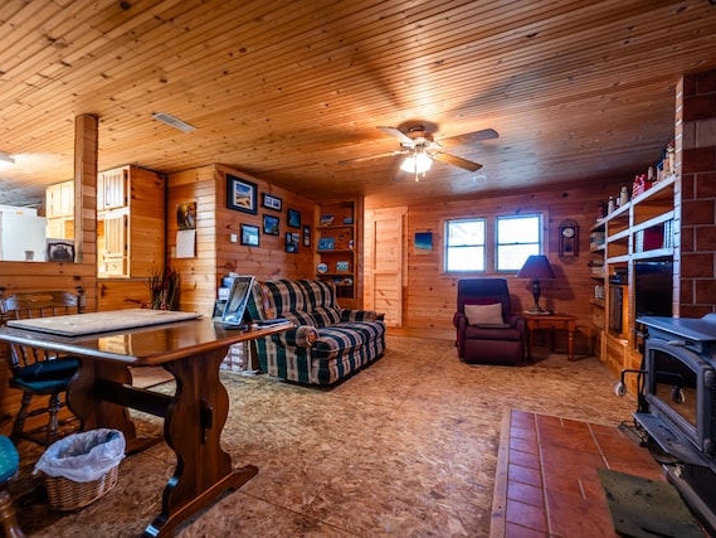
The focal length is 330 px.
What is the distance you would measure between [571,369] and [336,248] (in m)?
3.68

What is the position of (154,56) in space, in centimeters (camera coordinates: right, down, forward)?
(-126, -132, 202)

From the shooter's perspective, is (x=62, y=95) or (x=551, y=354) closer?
(x=62, y=95)

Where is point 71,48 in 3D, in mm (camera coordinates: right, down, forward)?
(-1724, -1322, 1959)

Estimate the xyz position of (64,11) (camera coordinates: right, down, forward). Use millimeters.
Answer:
(-1527, -1336, 1698)

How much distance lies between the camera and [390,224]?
241 inches

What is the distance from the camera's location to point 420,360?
164 inches

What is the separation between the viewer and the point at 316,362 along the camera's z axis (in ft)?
10.1

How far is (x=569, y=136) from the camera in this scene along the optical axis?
317 cm

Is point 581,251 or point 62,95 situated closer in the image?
point 62,95

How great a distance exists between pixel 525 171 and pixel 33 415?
516 centimetres

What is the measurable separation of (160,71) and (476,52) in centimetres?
203

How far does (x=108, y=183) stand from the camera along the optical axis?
4.16 metres

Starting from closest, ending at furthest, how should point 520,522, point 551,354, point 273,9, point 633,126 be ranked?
point 520,522, point 273,9, point 633,126, point 551,354

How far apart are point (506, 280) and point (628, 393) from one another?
2.25 metres

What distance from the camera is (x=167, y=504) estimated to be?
137 centimetres

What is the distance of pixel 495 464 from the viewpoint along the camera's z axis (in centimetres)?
188

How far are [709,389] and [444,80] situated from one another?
214 centimetres

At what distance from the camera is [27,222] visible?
4.10m

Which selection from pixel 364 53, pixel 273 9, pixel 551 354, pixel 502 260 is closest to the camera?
pixel 273 9

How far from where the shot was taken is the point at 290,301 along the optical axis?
12.5ft

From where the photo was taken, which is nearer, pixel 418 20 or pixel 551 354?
pixel 418 20

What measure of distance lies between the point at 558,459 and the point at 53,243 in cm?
384
